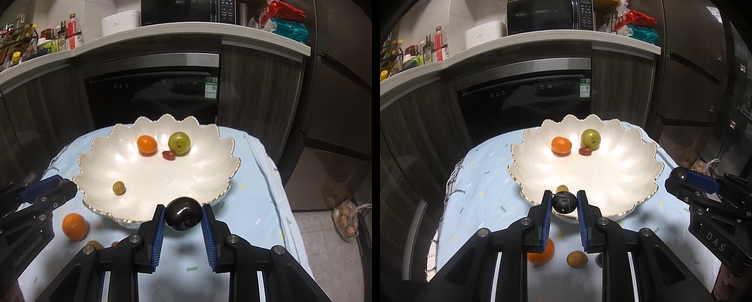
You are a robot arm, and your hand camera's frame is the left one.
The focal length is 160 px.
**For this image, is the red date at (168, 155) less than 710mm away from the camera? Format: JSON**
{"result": true}

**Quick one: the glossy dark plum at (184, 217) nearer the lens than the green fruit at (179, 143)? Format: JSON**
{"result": true}

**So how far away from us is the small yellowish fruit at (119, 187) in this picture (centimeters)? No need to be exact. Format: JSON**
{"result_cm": 25}

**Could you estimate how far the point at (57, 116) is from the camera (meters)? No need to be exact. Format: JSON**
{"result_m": 0.49}

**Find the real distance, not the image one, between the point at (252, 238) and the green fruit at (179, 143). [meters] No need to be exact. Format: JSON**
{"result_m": 0.23}

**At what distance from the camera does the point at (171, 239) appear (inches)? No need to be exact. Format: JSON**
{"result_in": 8}

